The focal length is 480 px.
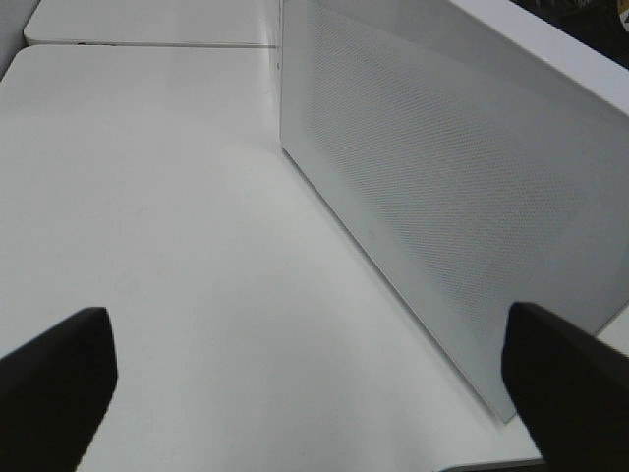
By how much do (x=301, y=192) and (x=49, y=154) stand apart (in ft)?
0.900

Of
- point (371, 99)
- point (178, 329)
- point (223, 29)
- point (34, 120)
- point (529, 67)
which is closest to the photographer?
point (529, 67)

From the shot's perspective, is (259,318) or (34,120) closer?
(259,318)

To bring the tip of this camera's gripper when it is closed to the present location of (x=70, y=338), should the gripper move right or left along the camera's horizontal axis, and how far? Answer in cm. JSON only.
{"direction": "left", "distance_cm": 4.9}

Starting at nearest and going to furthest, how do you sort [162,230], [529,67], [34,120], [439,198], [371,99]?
[529,67], [439,198], [371,99], [162,230], [34,120]

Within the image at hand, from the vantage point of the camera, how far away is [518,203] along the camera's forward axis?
26.8 cm

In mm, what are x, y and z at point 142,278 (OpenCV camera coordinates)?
(-150, 57, 430)

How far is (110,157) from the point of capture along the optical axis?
0.529m

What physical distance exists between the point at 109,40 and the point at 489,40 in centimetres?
59.3

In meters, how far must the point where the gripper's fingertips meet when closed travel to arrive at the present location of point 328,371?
0.280

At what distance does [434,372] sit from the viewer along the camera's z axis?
0.389m

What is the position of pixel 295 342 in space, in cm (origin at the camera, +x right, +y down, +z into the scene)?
(-1.4, 10.5, 39.9)

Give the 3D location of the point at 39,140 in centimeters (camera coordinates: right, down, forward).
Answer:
(-30.1, -8.2, 54.1)

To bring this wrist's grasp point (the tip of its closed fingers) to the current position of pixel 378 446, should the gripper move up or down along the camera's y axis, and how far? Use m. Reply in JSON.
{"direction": "down", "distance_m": 0.134}

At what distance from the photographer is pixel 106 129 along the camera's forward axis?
0.559 meters

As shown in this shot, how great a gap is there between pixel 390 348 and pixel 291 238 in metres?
0.140

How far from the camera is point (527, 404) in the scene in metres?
0.111

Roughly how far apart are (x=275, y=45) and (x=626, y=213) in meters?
0.575

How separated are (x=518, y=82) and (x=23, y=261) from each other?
42.1 centimetres

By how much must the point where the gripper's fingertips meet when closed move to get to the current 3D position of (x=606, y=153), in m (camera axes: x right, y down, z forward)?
(0.129, -0.058, 0.093)

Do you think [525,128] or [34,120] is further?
[34,120]

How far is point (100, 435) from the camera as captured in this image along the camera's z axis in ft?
1.128

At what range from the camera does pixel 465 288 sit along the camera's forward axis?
337mm

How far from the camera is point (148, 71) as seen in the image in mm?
641

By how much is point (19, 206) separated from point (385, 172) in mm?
358

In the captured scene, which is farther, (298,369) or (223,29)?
(223,29)

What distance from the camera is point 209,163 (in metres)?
0.532
